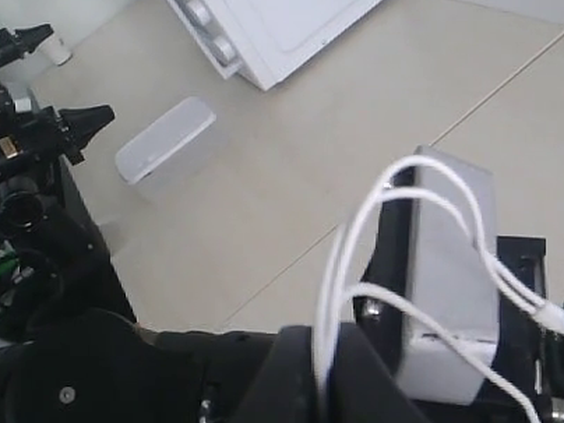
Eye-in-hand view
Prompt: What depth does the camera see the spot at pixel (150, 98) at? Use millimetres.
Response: 1485 mm

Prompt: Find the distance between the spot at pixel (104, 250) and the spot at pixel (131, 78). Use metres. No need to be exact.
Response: 0.61 m

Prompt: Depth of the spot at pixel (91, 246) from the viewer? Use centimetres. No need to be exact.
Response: 114 cm

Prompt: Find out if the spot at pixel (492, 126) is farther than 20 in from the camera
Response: Yes

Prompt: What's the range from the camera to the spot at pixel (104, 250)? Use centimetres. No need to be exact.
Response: 114 cm

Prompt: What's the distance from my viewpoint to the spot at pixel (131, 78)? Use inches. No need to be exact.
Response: 64 in

